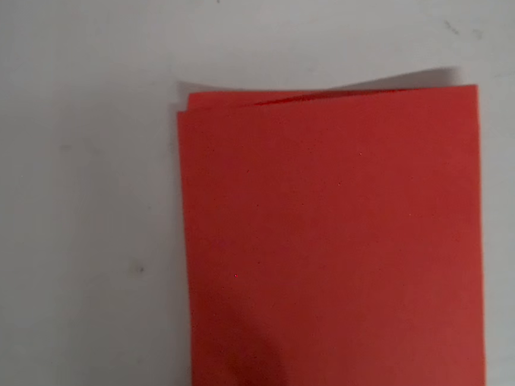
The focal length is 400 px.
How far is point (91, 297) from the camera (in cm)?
10.4
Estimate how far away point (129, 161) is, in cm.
10.4
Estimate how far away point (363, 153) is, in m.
0.097
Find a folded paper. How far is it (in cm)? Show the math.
Pixel: (334, 296)
Opposite edges: (190, 322), (483, 315)
Apparent size = sqrt((483 - 190)^2 + (322 - 315)^2) = 293 px
True size: about 7.2 cm
Distance = focal length * true size / apparent size = 400 * 7.2 / 293 = 9.8 cm
